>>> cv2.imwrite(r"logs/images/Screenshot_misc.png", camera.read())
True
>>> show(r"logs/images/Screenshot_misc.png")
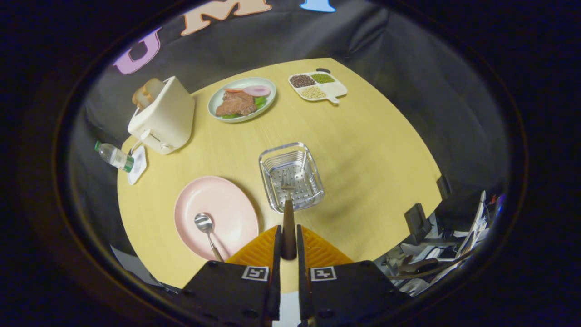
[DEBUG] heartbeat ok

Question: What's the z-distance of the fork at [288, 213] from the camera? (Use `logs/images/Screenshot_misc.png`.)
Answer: 16.0 cm

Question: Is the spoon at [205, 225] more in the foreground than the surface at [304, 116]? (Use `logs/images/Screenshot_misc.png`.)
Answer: yes

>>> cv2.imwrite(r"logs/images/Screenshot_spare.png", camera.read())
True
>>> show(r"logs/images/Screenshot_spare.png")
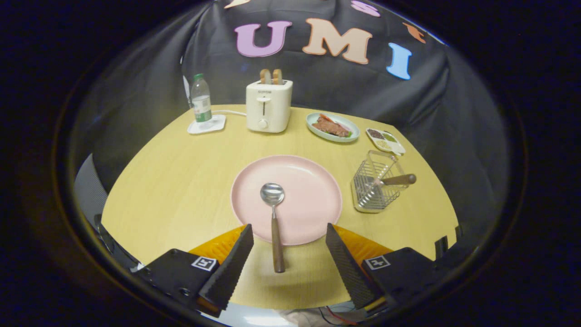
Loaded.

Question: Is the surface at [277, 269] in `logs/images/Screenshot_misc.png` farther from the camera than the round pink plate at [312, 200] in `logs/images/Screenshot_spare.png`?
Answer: no

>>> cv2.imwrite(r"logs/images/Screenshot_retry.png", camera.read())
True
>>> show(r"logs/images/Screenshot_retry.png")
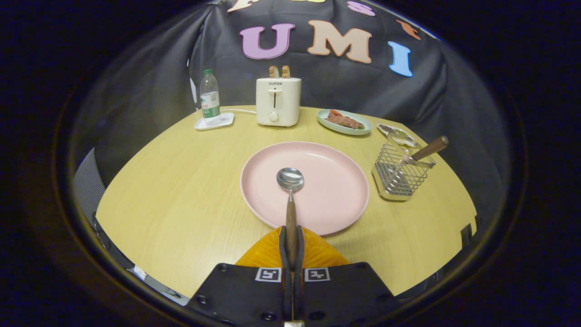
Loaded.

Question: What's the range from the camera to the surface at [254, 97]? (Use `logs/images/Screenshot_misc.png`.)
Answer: 33.2 cm

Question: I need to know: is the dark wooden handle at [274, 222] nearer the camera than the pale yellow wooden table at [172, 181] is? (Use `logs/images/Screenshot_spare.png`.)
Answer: yes

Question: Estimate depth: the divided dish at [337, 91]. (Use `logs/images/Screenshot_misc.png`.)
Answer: 37.1 cm

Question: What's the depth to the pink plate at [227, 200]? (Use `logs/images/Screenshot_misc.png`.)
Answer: 26.6 cm

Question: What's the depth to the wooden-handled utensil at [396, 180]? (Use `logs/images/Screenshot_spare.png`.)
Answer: 17.8 cm

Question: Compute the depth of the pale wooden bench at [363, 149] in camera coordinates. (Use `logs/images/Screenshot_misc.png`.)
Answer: 32.2 cm

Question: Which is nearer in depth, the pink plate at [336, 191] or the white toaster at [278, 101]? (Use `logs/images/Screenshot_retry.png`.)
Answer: the pink plate

